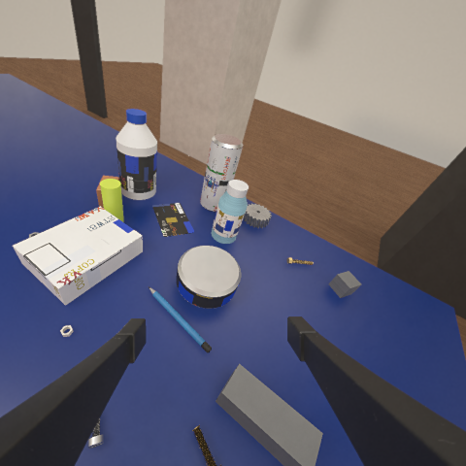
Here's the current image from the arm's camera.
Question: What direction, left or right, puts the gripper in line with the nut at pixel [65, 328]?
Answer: Going by the photo, left.

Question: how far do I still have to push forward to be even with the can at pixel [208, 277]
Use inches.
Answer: The can at pixel [208, 277] is 6.8 in ahead.

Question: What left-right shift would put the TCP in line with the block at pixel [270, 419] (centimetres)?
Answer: For the block at pixel [270, 419]: 4.6 cm to the right.

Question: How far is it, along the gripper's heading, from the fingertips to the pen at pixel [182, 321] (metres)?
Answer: 0.152 m or so.

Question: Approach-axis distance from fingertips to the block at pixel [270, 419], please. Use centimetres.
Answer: Estimated 7.8 cm.

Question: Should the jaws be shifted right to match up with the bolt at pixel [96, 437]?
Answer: Nope.

